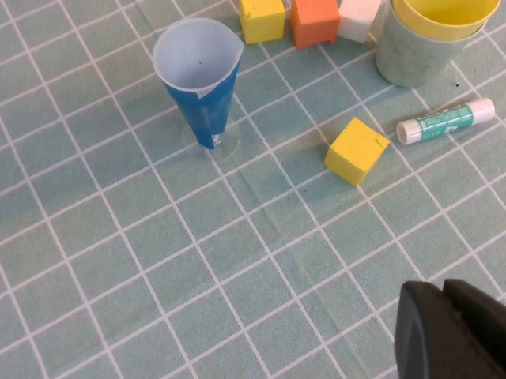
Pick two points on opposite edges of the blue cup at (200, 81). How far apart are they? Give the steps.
Physical size ≈ 5.2 cm
Edge pixels: (156, 72), (233, 89)
Size in the image = √((233 - 156)² + (89 - 72)²) = 79 px
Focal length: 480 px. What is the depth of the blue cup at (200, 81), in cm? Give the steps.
Depth = focal length · physical size / size in the image = 480 · 5.2 / 79 = 31.6 cm
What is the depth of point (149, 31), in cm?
47.1
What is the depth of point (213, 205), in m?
0.407
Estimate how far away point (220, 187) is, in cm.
41.2
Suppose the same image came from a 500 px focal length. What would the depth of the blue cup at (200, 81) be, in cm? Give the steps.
Depth = focal length · physical size / size in the image = 500 · 5.2 / 79 = 32.9 cm
